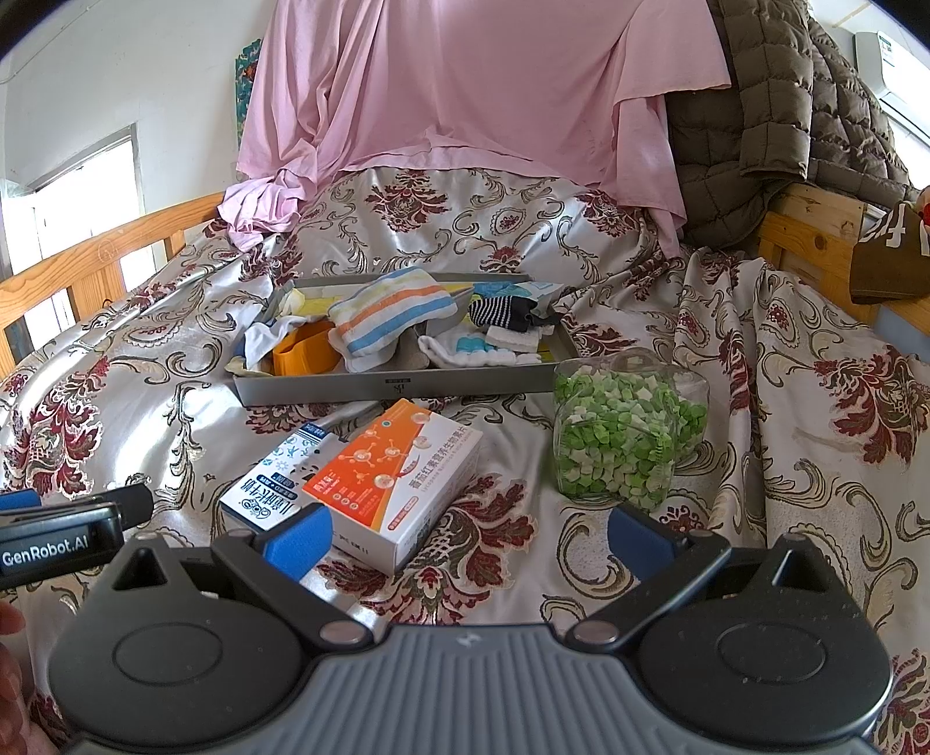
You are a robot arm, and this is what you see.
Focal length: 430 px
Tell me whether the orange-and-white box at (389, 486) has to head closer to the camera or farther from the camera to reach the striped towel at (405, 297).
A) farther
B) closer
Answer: A) farther
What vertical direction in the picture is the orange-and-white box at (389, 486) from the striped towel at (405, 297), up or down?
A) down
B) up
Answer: A) down
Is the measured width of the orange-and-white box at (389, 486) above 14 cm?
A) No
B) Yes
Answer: A) No
